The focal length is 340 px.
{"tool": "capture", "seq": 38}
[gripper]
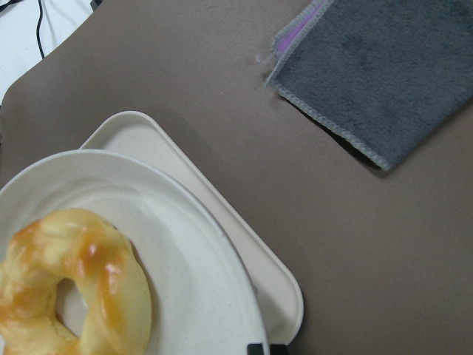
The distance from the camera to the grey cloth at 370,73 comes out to 9.3 in.
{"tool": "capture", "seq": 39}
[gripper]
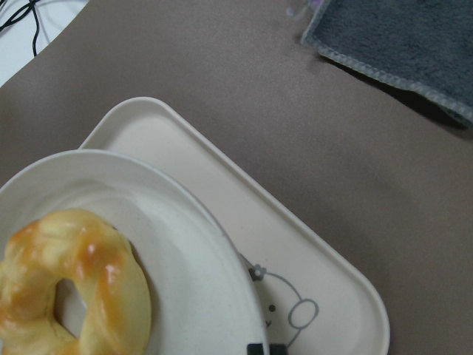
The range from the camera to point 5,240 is 8.3 in.
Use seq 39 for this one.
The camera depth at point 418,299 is 6.8 in.
